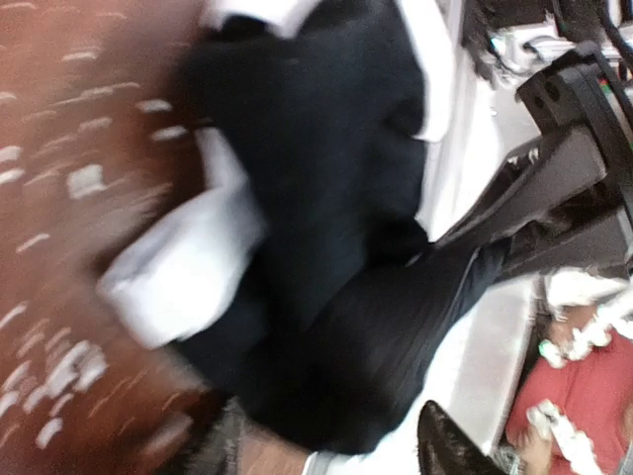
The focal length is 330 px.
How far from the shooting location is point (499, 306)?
33.5 centimetres

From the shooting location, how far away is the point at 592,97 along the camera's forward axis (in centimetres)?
8.2

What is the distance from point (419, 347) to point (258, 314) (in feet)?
0.155

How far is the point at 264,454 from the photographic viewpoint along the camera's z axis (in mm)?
106

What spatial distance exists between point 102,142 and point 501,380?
52.7 centimetres

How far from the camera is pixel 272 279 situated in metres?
0.090

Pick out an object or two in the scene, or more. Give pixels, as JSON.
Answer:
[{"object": "black underwear", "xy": [336, 257]}]

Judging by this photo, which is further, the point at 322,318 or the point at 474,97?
the point at 474,97

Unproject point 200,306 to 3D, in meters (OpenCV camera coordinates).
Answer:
(-0.030, 0.014, 0.075)

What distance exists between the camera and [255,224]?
85mm

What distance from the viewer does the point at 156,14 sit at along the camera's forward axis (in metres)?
0.066

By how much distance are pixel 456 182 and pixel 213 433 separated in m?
0.200

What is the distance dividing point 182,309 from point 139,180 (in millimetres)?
33

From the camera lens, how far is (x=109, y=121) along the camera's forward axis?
63 mm

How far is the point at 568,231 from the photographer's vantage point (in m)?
0.098

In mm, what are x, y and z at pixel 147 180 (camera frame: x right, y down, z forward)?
(-44, -16, 73)

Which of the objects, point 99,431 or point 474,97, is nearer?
point 99,431

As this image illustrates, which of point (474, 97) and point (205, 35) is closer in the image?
point (205, 35)
